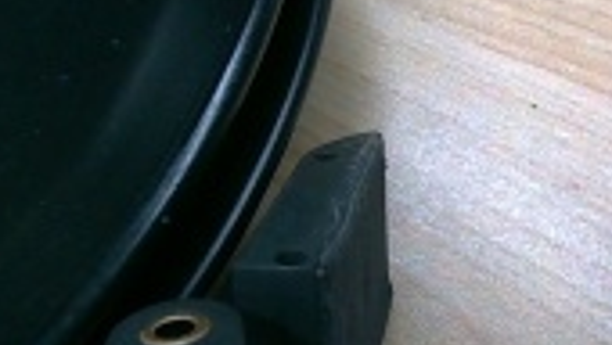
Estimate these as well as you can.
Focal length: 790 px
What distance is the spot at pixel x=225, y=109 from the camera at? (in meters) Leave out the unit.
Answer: 0.085
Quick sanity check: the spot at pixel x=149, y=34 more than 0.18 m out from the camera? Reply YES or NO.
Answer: NO
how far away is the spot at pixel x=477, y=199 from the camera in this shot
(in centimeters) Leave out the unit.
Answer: 11.5
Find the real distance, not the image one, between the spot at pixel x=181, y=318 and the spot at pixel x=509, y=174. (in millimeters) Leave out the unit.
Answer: 63
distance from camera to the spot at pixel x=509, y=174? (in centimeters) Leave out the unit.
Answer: 11.5
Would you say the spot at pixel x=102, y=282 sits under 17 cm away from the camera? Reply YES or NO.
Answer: YES
